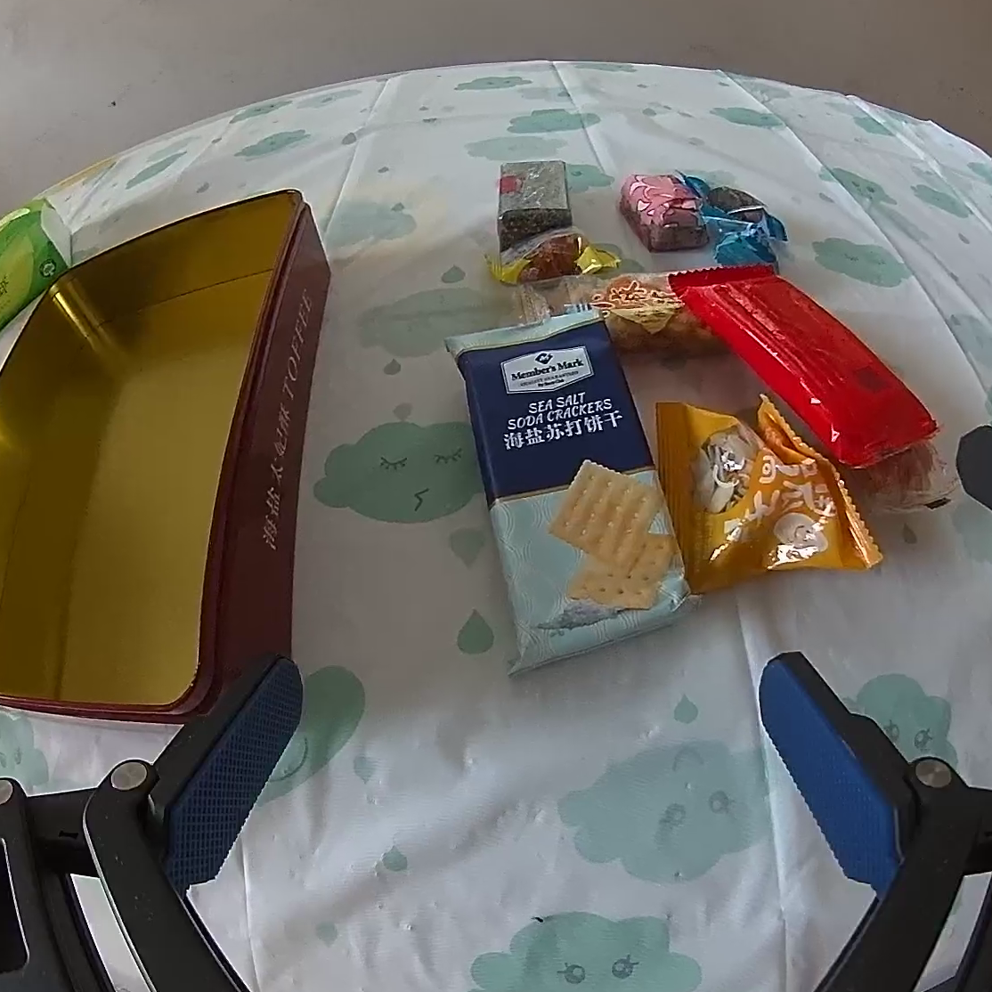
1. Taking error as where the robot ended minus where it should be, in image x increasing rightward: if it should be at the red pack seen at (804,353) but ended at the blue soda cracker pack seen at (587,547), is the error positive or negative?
negative
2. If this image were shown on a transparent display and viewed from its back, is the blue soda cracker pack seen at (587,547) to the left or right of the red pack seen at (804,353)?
right
